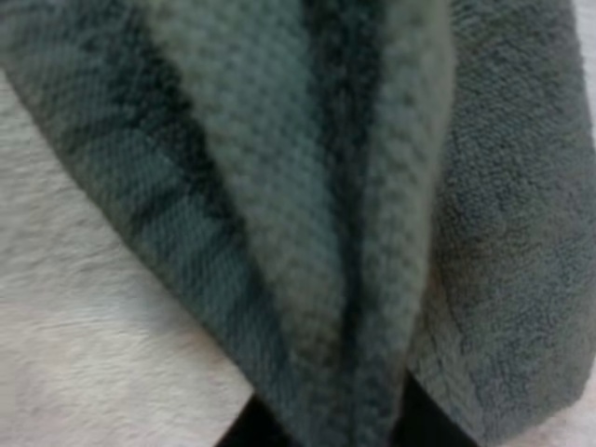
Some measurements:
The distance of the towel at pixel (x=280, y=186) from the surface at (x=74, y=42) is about 4.8 centimeters.
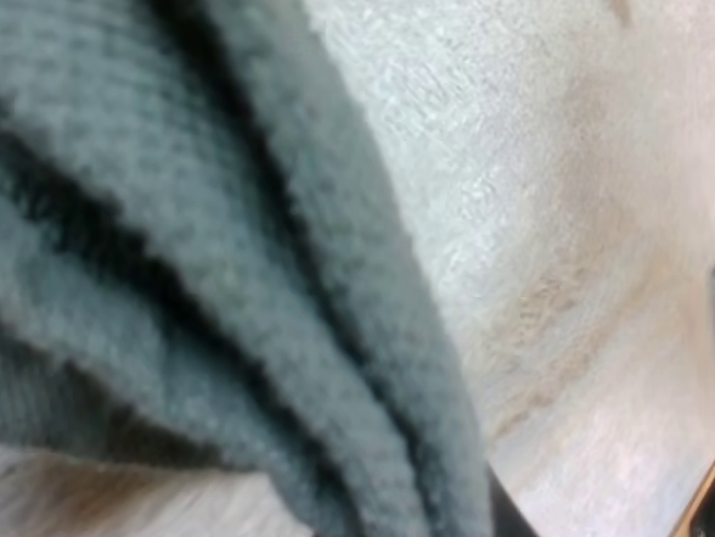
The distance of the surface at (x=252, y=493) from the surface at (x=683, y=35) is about 36.1 centimeters.
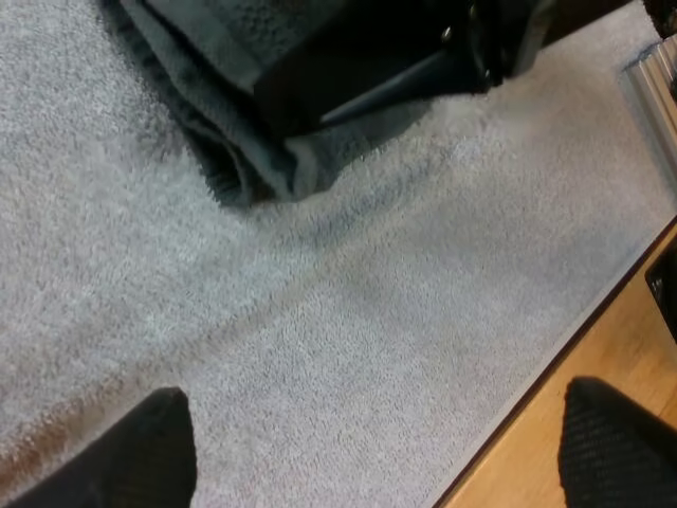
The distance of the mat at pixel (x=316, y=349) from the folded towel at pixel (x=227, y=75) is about 13.5 centimeters.
